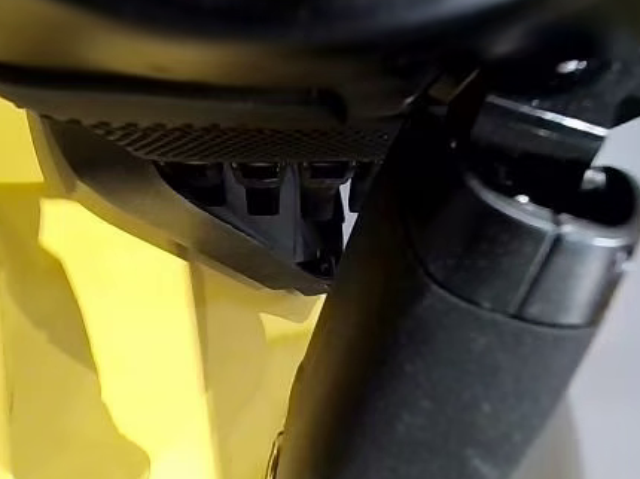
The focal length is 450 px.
The distance from the camera to point x=365, y=118 is 0.067 m.
Measured from the camera, point x=417, y=244 is 0.062 m away.
Point x=453, y=426 has a depth from the camera of 0.065 m.
The camera is separated from point x=360, y=363 by 0.067 m.
